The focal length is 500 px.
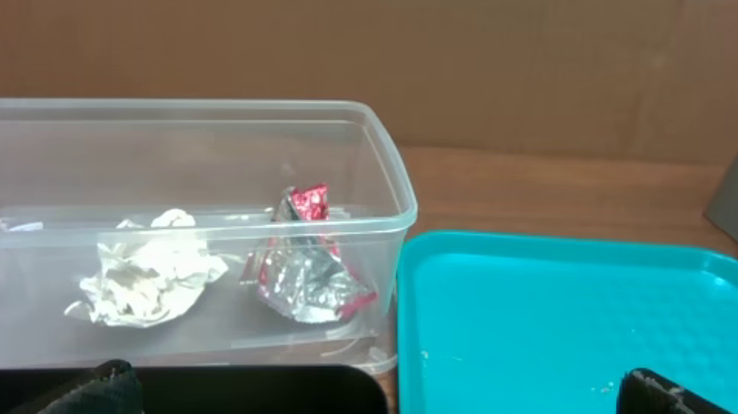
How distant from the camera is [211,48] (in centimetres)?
57.8

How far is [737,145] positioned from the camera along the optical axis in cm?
61.8

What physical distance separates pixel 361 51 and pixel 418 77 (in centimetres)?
7.2

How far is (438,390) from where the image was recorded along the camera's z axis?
0.975 ft

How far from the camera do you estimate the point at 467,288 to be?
0.384 meters

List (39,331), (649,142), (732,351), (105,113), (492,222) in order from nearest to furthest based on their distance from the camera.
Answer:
1. (39,331)
2. (732,351)
3. (105,113)
4. (492,222)
5. (649,142)

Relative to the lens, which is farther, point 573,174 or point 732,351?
point 573,174

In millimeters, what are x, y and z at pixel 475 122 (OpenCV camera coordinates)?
(130, -103, 610)

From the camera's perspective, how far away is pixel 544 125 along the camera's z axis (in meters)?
0.611

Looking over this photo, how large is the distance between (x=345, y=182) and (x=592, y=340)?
0.733ft

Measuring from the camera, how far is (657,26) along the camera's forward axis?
549 millimetres

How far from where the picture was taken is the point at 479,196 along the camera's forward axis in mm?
523

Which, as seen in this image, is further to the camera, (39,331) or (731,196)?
(731,196)

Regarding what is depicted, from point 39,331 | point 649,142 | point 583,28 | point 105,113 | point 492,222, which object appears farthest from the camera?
point 649,142

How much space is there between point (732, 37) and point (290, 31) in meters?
0.499

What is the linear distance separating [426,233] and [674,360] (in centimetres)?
20.0

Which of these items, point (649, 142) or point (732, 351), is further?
point (649, 142)

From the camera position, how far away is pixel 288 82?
594 millimetres

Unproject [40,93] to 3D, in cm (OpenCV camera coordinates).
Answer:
(-40.0, -13.9, 61.6)

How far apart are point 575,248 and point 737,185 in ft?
0.668

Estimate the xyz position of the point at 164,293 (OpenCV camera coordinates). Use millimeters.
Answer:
(-108, 46, 266)

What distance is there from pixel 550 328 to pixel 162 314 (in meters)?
0.254

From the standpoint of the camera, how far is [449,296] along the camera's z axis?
375 millimetres
